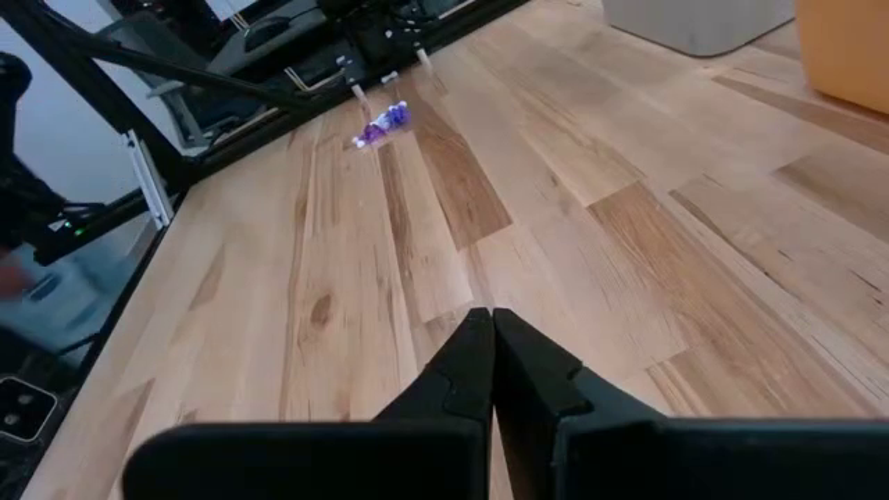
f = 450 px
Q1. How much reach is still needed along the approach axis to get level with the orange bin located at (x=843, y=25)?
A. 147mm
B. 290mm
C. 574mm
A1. A

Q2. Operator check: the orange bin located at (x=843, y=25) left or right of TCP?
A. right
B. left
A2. A

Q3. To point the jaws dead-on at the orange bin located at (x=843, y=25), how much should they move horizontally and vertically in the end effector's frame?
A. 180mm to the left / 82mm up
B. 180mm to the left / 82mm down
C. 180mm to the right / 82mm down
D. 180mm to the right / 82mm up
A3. D

